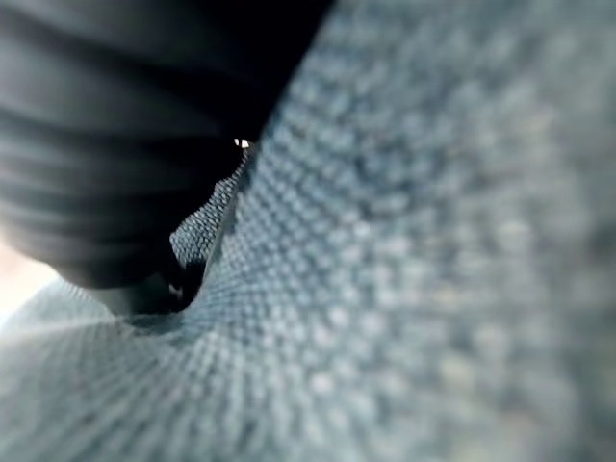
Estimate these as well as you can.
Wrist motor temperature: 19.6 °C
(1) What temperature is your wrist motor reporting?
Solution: The wrist motor is reporting 19.6 °C.
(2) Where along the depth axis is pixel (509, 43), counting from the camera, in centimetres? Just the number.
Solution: 2.5
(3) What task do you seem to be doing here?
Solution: Possibly handling or pressing into woven fabric
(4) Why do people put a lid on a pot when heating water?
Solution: A lid traps heat and steam, so the water boils sooner.
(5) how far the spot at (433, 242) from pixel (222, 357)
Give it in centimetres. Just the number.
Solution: 2.7
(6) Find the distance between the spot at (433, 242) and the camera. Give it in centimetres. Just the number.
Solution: 2.7
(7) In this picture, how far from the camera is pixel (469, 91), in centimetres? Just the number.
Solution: 2.7
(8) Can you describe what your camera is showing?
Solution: A blurry close-up of grey-blue woven material curves around a dark, ridged black object, with a small dark gap between them.
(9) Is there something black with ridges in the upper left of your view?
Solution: Yes, a black ridged shape fills the upper left.
